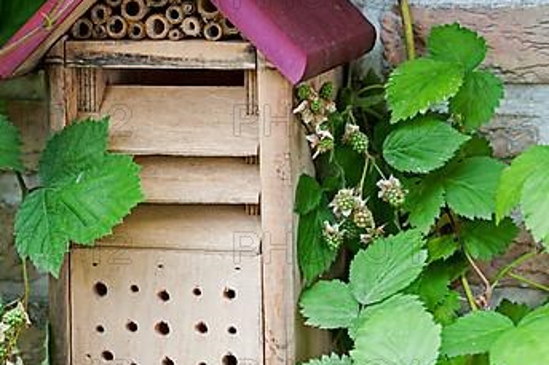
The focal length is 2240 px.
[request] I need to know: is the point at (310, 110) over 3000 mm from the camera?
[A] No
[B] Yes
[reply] A
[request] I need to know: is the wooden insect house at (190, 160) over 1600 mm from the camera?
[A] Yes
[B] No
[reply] B
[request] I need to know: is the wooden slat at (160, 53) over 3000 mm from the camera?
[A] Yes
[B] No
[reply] B
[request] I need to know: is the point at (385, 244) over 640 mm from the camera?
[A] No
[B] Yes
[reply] B
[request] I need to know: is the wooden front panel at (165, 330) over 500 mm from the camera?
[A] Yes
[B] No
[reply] A
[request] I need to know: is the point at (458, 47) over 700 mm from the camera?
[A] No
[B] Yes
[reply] B
